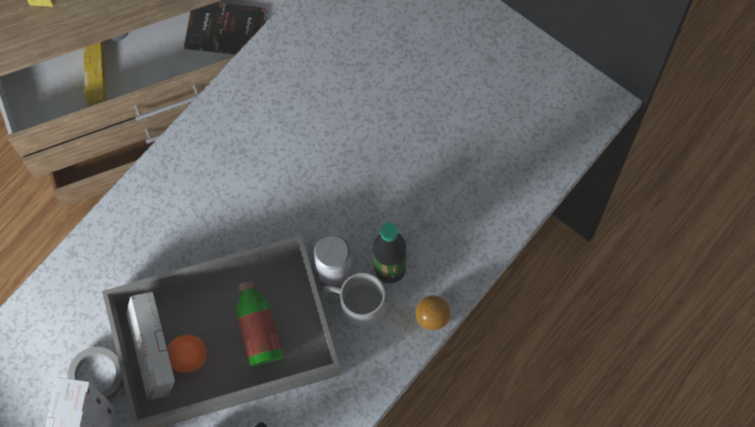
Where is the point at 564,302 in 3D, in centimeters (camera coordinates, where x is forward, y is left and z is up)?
(354.0, -47.3, -22.5)

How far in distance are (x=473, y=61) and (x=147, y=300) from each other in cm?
80.3

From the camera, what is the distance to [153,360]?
249.1 centimetres

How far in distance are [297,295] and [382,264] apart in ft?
0.647

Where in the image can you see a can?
[333,260]

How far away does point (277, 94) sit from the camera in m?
2.767

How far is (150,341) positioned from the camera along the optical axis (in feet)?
8.212

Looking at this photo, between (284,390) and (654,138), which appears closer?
(284,390)

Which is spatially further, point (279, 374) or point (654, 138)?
point (654, 138)

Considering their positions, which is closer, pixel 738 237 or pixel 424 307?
pixel 424 307

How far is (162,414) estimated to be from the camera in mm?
2488

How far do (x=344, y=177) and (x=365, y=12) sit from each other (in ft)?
1.172

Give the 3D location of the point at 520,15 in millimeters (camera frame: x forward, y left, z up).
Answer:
(2814, -288, 399)

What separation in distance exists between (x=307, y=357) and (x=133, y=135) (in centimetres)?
91.5

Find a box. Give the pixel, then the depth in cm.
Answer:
(150, 346), 249.9 cm

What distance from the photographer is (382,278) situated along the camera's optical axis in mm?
2621

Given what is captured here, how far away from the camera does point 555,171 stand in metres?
2.705

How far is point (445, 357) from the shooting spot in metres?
3.499

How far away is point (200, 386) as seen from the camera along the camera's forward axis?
2.577m
